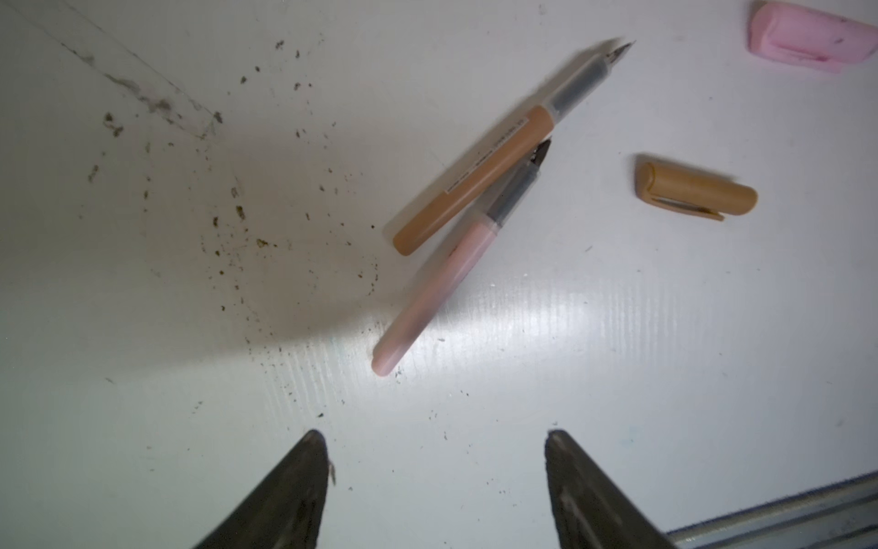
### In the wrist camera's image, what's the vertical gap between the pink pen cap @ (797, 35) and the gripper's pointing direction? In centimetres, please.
About 11.5 centimeters up.

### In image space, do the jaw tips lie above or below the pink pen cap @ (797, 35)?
In the photo, the jaw tips are below the pink pen cap @ (797, 35).

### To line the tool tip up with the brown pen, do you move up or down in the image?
The answer is up.

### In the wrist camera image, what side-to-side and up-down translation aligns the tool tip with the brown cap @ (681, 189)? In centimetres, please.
About 10.9 centimeters right and 5.8 centimeters up.

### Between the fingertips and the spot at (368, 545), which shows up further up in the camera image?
In the camera image, the fingertips appear further up.

